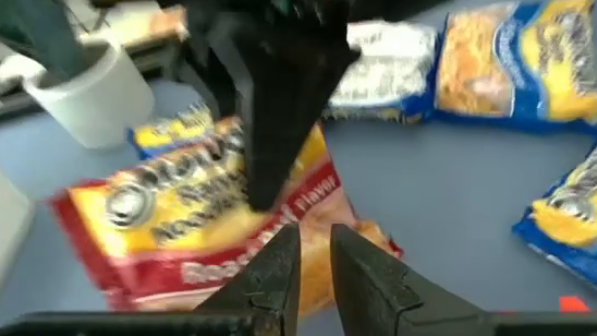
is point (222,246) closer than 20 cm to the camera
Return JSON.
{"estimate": true}
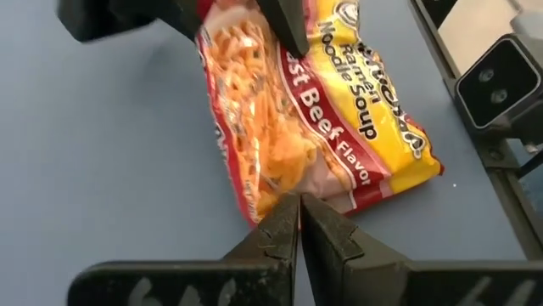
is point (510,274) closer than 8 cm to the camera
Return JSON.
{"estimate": true}
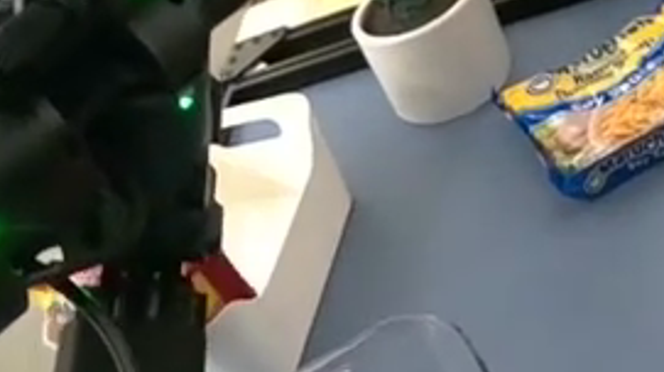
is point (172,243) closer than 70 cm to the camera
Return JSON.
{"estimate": true}
